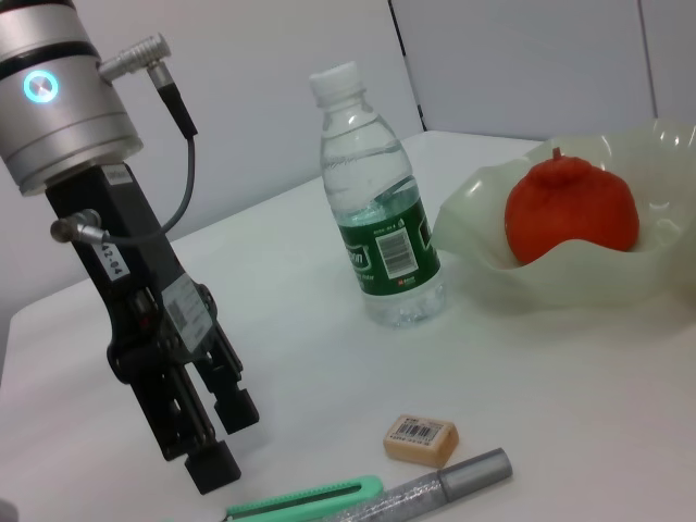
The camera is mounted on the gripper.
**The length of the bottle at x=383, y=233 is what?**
about 6.9 inches

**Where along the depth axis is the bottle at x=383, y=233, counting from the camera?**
about 16.7 inches

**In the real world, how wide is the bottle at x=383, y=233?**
about 2.3 inches

